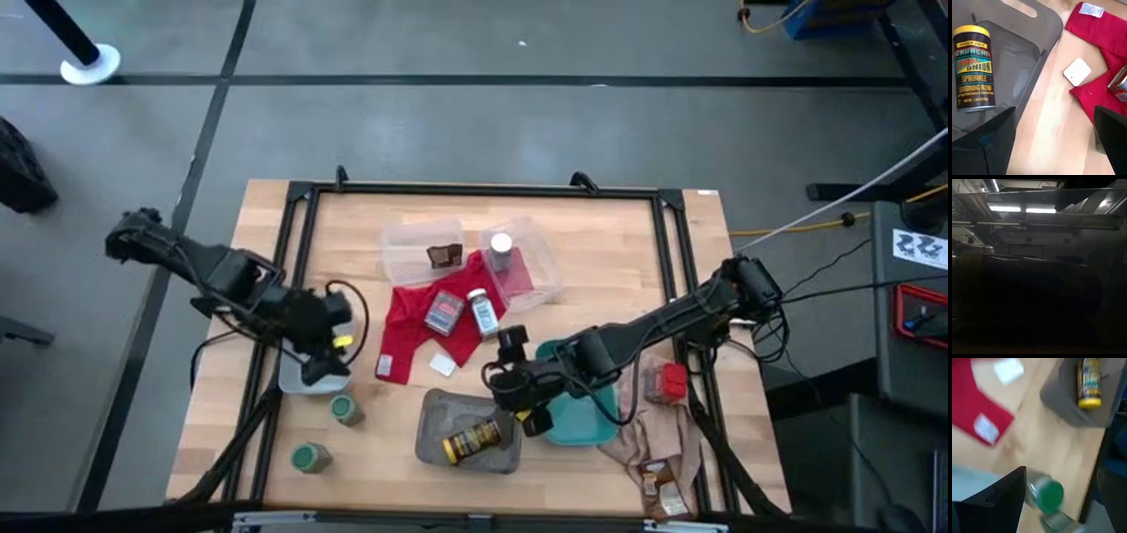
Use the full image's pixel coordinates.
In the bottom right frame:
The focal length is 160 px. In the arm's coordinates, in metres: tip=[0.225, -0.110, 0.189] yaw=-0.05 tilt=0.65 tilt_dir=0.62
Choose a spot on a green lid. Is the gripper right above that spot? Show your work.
Green lid: at (1049, 495)
Spot straight below the gripper: (993, 461)
Offset right in the image: about 0.050 m
Offset up in the image: about -0.043 m
Image right, in the arm's axes = (cos(yaw), sin(yaw)) = (cos(-0.05), sin(-0.05)) = (0.999, -0.050)
Image up, in the arm's axes = (-sin(yaw), cos(yaw)) = (0.050, 0.999)
Move = offset right * image right + offset up * image up = 0.050 * (0.999, -0.050) + (-0.043) * (0.050, 0.999) = (0.048, -0.045) m
Goal = tip + move = (0.225, -0.110) + (0.048, -0.045) = (0.273, -0.155) m
Length of the move = sqrt(0.048^2 + (-0.045)^2) = 0.066 m
Lined up (within 0.02 m)? 0.066 >= 0.02, so no
